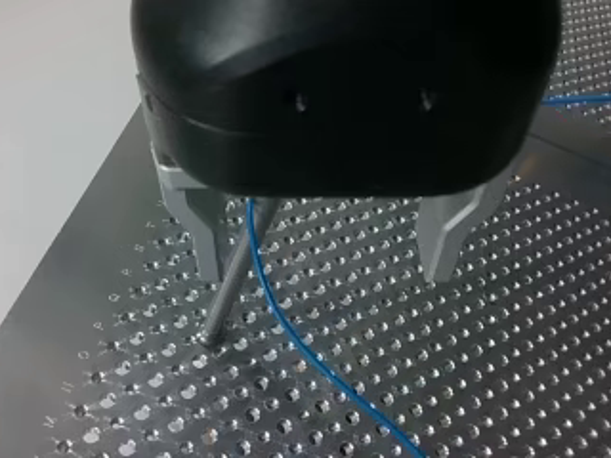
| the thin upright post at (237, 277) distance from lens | 30 centimeters |
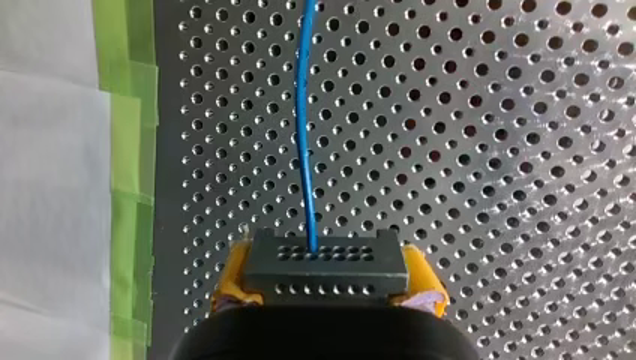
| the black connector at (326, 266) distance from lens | 11 centimeters |
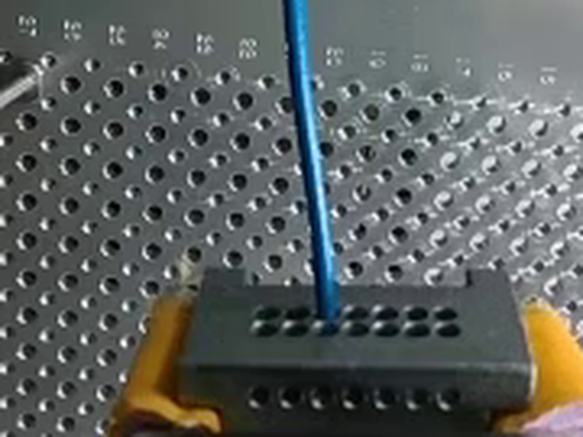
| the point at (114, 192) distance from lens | 47 centimeters |
